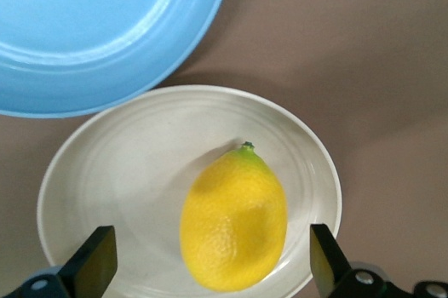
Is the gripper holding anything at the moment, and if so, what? No, the gripper isn't holding anything.
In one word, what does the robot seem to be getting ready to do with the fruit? Grasping
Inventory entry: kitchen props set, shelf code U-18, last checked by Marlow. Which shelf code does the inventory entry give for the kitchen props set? The shelf code given is U-18.
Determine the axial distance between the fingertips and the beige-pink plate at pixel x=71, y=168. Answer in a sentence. The along-axis distance from the fingertips to the beige-pink plate at pixel x=71, y=168 works out to 4.4 cm.
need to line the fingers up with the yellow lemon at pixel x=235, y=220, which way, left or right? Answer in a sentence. The lateral correction needed for the yellow lemon at pixel x=235, y=220 is to the right.
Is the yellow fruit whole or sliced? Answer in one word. Whole
